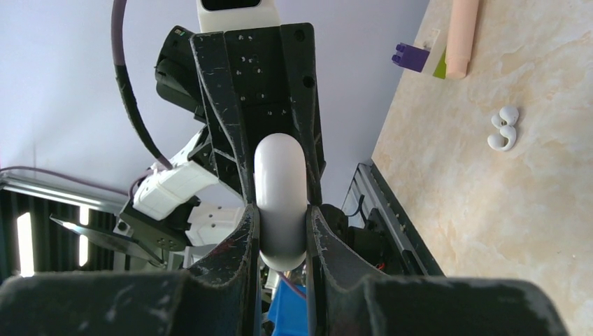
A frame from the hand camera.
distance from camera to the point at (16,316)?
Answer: about 3.0 centimetres
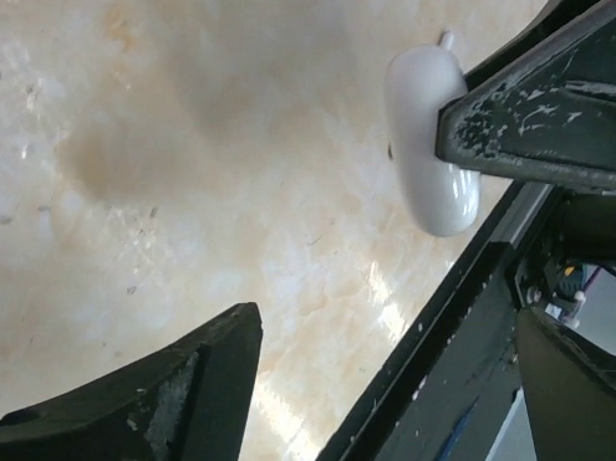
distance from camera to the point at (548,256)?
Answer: about 42.5 centimetres
